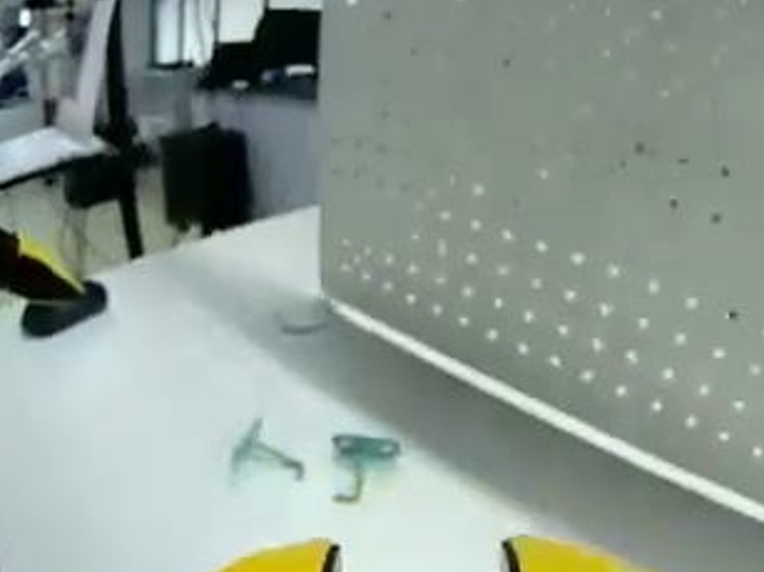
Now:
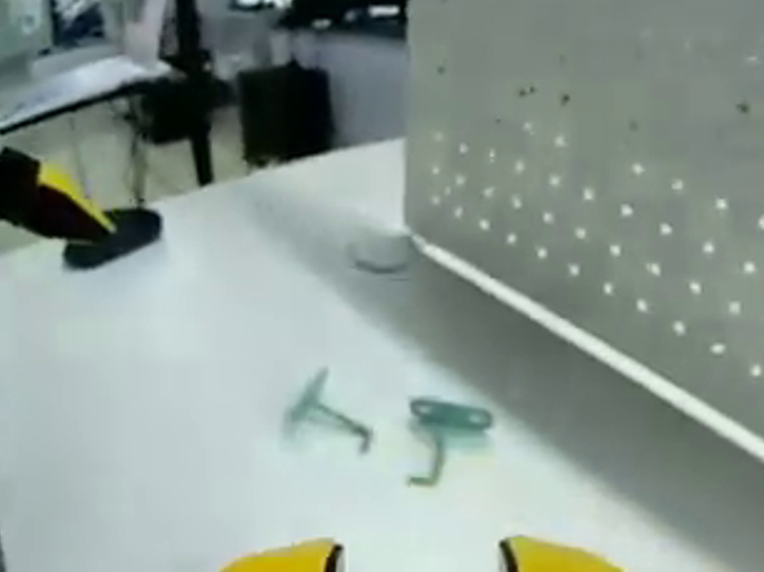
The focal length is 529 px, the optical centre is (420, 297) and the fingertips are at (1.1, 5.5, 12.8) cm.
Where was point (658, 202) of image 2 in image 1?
[532, 260]
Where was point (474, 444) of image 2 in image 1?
[386, 468]
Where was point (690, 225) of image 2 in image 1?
[561, 278]
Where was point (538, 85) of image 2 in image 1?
[430, 164]
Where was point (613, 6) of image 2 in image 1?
[499, 82]
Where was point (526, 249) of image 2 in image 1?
[424, 307]
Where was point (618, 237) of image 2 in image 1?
[500, 292]
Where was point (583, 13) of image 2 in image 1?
[467, 98]
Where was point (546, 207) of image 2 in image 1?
[438, 270]
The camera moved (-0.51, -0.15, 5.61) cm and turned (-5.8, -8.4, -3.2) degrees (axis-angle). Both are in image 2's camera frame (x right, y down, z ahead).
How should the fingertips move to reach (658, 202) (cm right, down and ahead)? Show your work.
In image 1: (532, 260)
Lens distortion: too large to triangulate
Depth by eye ≈ 26.1 cm
Right of the camera ≈ 12.8 cm
Down from the camera ≈ -5.1 cm
From the fingertips = (right, down, depth) − fingertips = (12.8, -5.1, 26.1) − (1.1, 5.5, 12.8) = (11.7, -10.6, 13.3) cm
Between the fingers? no
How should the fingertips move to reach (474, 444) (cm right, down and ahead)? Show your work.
In image 1: (386, 468)
Lens distortion: too large to triangulate
Depth by eye ≈ 26.5 cm
Right of the camera ≈ 2.8 cm
Down from the camera ≈ 7.6 cm
From the fingertips = (right, down, depth) − fingertips = (2.8, 7.6, 26.5) − (1.1, 5.5, 12.8) = (1.7, 2.1, 13.7) cm
Between the fingers? no
